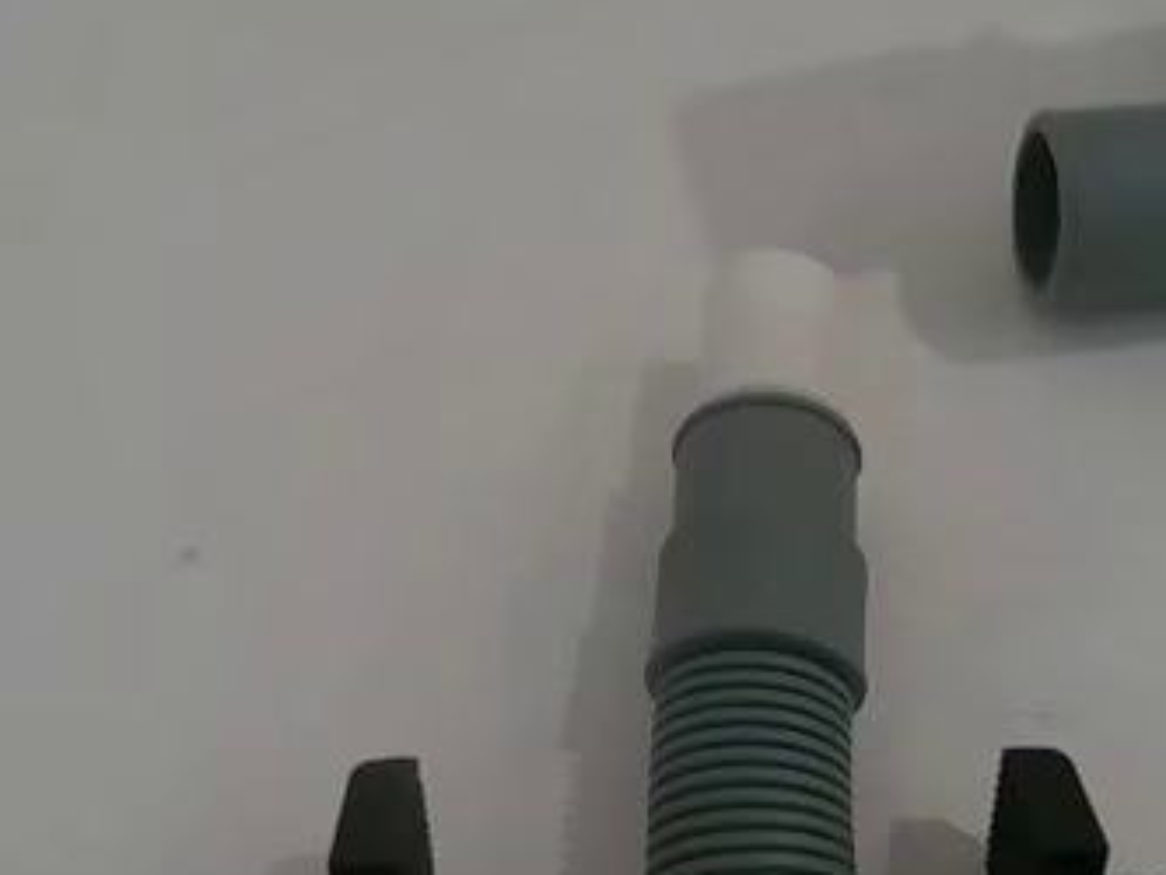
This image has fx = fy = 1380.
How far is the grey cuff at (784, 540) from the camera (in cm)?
14.3
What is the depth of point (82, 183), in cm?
18.6
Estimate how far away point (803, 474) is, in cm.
14.5
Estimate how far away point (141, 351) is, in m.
0.171
